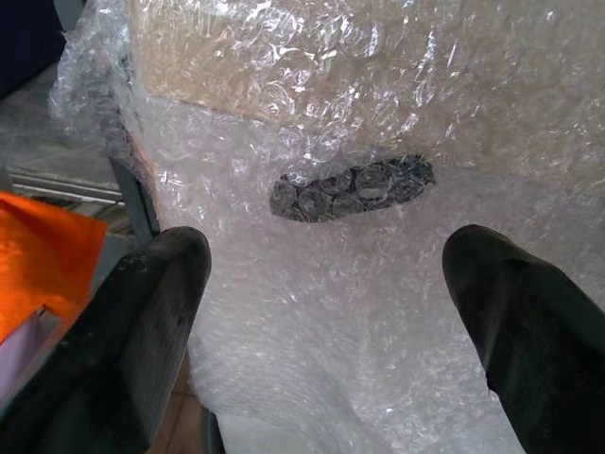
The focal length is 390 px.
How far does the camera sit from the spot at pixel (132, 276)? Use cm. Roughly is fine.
I'd estimate 7 centimeters.
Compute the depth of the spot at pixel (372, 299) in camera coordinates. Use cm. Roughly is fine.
I'd say 16 centimeters.
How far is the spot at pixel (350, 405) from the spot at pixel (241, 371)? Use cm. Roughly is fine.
Around 8 centimeters.
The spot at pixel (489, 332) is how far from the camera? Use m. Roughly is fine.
I'd say 0.08 meters.
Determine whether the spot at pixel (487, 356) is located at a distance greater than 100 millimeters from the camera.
nope
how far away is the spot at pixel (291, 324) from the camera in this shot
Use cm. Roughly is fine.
Somewhere near 20 centimeters.
